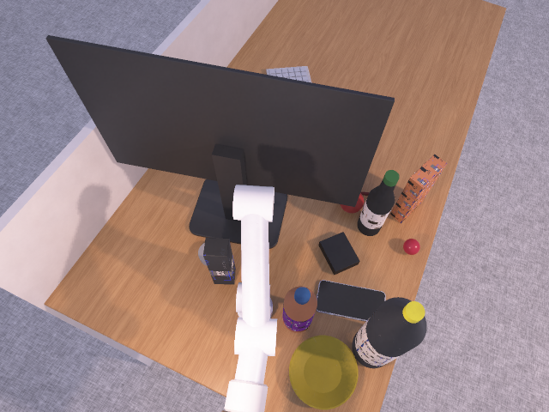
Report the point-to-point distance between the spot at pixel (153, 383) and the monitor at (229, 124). 135.9 centimeters.
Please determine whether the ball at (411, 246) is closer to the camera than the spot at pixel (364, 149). No.
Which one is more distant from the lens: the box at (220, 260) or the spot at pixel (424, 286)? The spot at pixel (424, 286).
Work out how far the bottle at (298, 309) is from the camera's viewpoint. 78.4 centimeters.
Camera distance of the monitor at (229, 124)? 74.2 centimeters.
